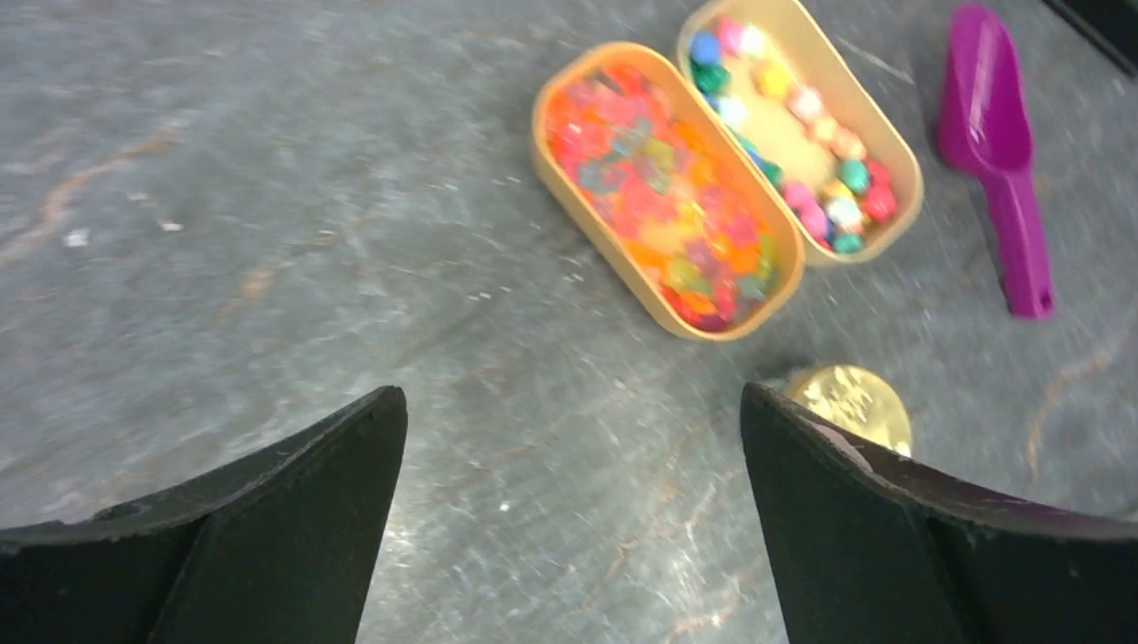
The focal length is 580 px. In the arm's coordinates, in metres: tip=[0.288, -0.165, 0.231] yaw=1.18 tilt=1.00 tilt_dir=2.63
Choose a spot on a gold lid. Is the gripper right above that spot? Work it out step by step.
Gold lid: at (843, 392)
Spot straight below the gripper: (508, 390)
Offset right in the image ≈ 0.192 m
Offset up in the image ≈ -0.001 m
Image right, in the arm's axes = (cos(yaw), sin(yaw)) = (cos(1.18), sin(1.18)) = (0.381, 0.925)
Image up, in the arm's axes = (-sin(yaw), cos(yaw)) = (-0.925, 0.381)
Move = offset right × image right + offset up × image up = 0.192 × (0.381, 0.925) + (-0.001) × (-0.925, 0.381) = (0.074, 0.177) m
Target = tip + move = (0.288, -0.165) + (0.074, 0.177) = (0.362, 0.012) m
Distance to move = √(0.074² + 0.177²) = 0.192 m
Lined up (within 0.02 m)? 0.192 ≥ 0.02, so no
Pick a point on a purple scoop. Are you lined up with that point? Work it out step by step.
Purple scoop: at (985, 128)
Spot straight below the gripper: (508, 390)
Offset right in the image ≈ 0.345 m
Offset up in the image ≈ 0.190 m
Image right, in the arm's axes = (cos(yaw), sin(yaw)) = (cos(1.18), sin(1.18)) = (0.381, 0.925)
Image up, in the arm's axes = (-sin(yaw), cos(yaw)) = (-0.925, 0.381)
Move = offset right × image right + offset up × image up = 0.345 × (0.381, 0.925) + 0.190 × (-0.925, 0.381) = (-0.044, 0.392) m
Target = tip + move = (0.288, -0.165) + (-0.044, 0.392) = (0.244, 0.227) m
Distance to move = √((-0.044)² + 0.392²) = 0.394 m
Lined up (within 0.02 m)? 0.394 ≥ 0.02, so no
